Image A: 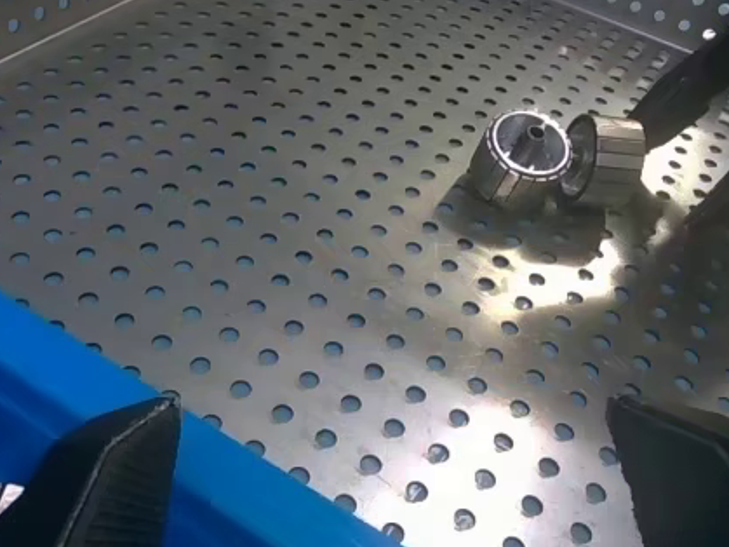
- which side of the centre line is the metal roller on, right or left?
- right
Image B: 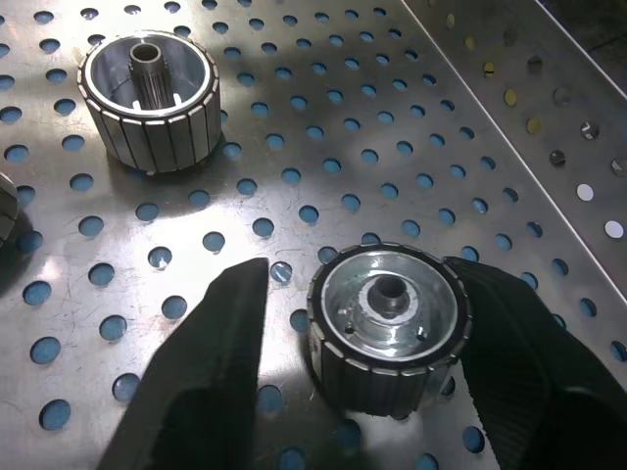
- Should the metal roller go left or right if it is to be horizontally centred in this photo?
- right
